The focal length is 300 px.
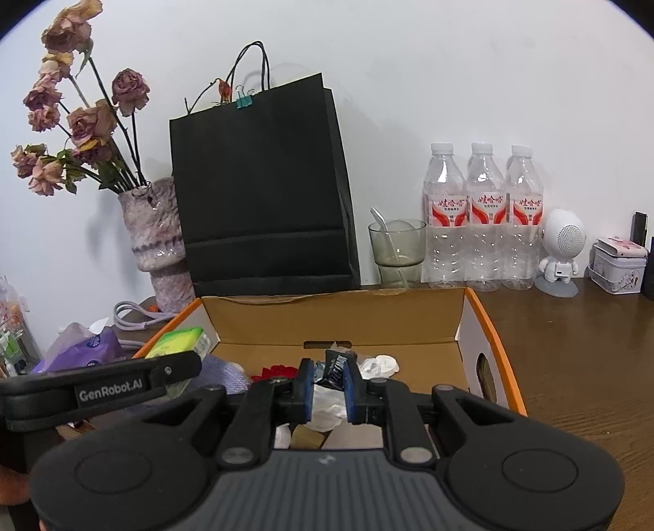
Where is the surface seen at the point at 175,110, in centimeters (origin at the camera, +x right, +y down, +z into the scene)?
(-29.1, -35.2, 45.3)

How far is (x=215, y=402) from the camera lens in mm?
79

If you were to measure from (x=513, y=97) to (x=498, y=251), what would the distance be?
25.9cm

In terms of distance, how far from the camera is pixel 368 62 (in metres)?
0.368

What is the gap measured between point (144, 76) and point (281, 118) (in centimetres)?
40.2

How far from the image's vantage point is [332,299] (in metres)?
0.338

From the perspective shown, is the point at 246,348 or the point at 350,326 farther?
the point at 246,348

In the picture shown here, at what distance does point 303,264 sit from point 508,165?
354 millimetres

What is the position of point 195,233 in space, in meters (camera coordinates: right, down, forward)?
(-0.201, -0.093, 0.427)

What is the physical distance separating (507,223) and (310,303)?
31.0 centimetres

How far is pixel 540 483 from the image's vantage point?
0.038m

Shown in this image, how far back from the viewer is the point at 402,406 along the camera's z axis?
0.259 ft

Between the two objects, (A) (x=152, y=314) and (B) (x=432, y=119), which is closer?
(B) (x=432, y=119)

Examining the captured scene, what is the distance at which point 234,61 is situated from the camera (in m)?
0.397

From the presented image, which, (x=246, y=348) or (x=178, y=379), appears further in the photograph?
(x=246, y=348)

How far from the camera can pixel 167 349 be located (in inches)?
7.78

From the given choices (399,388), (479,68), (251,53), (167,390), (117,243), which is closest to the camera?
(399,388)

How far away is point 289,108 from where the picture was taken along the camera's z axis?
1.084 ft

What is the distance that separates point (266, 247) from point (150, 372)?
311 millimetres

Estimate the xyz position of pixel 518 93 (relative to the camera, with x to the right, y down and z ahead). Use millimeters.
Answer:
(301, -317, 332)

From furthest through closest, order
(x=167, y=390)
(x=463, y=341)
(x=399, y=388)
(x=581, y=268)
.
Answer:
(x=581, y=268) > (x=463, y=341) > (x=167, y=390) > (x=399, y=388)

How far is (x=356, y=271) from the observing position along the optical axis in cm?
43.6

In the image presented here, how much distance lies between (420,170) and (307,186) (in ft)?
0.632
